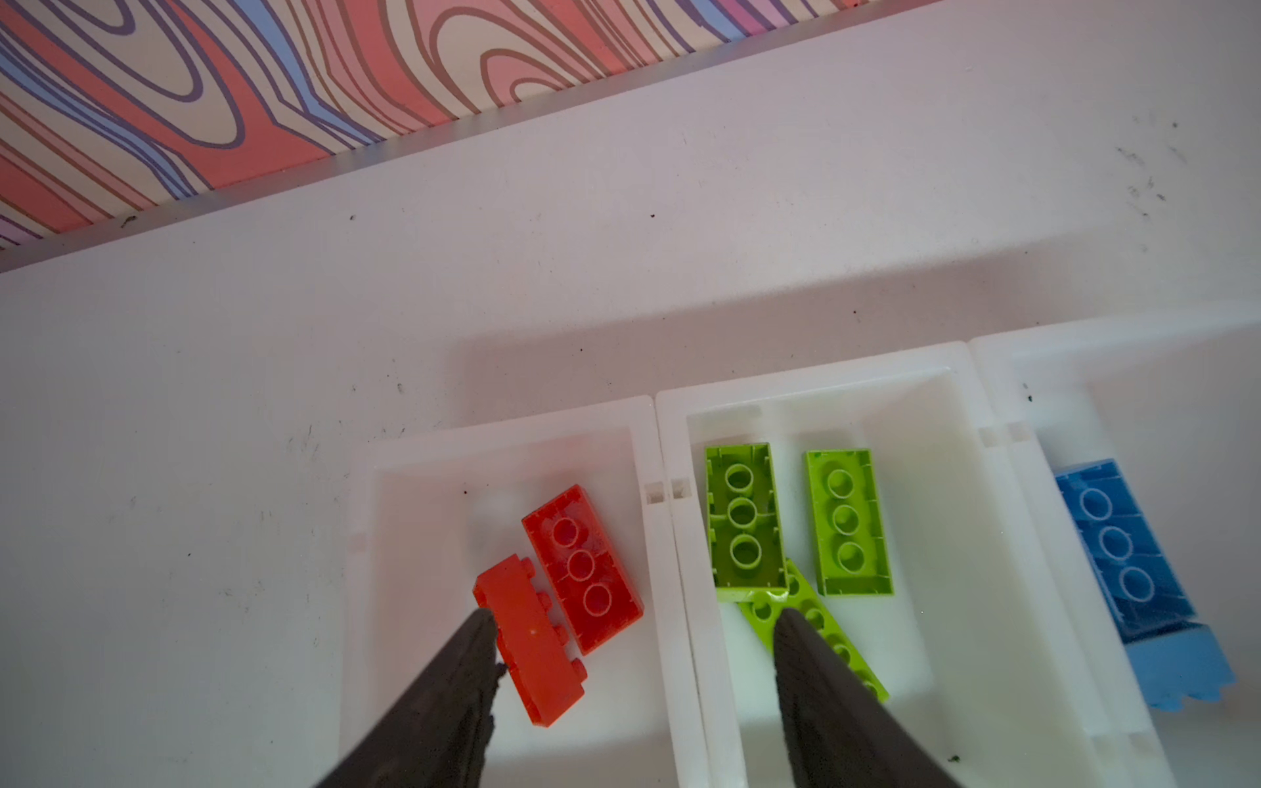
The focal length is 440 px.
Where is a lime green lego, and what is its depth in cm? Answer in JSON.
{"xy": [851, 556], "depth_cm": 21.3}
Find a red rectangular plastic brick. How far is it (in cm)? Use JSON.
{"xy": [601, 605], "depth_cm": 20.3}
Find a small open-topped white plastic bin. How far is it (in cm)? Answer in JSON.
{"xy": [992, 647], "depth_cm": 16.4}
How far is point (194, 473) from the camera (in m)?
0.262
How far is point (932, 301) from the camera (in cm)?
25.9
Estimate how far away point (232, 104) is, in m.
0.299
